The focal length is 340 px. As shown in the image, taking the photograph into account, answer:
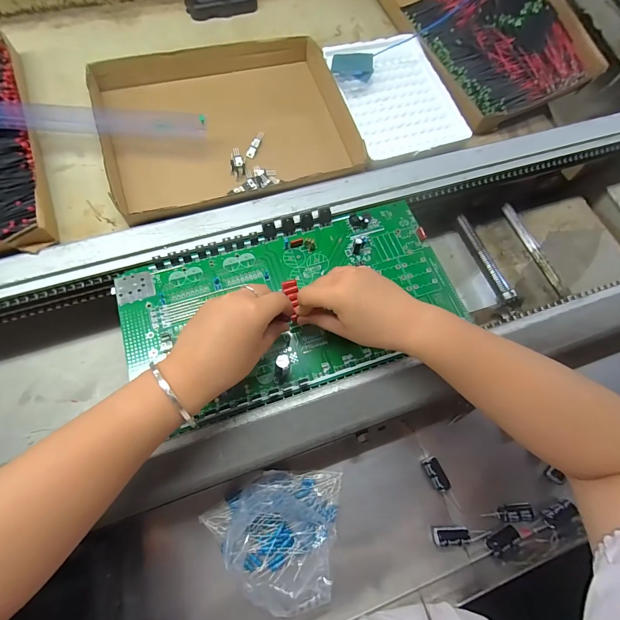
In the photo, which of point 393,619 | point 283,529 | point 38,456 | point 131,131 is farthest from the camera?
point 131,131

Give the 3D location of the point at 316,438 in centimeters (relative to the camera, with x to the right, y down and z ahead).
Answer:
(0.6, 11.8, 31.3)

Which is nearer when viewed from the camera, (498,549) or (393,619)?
(393,619)

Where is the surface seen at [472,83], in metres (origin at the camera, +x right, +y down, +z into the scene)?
(0.234, -0.327, 0.497)

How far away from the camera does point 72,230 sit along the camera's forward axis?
392mm

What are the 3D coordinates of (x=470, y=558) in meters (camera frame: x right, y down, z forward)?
(0.158, 0.246, 0.344)

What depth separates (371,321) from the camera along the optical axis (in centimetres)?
29.4

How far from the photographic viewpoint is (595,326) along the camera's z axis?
1.272 feet

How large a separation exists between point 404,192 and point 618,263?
382 mm

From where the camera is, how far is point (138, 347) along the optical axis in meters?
0.34

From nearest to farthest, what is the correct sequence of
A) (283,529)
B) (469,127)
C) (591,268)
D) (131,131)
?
(283,529) < (131,131) < (469,127) < (591,268)

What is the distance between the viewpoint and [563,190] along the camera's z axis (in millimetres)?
650

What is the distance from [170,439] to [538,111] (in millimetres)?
678

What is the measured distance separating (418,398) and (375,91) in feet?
1.41

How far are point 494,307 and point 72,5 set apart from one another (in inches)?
30.14

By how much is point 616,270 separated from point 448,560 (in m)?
0.49

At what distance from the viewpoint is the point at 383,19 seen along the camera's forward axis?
0.55 m

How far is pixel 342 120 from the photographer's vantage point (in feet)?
1.58

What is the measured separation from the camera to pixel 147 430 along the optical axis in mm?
222

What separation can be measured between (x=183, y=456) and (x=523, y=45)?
719 mm

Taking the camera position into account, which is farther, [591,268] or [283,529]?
[591,268]

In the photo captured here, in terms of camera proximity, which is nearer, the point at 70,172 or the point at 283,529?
the point at 283,529

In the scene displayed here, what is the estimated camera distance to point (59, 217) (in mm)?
390
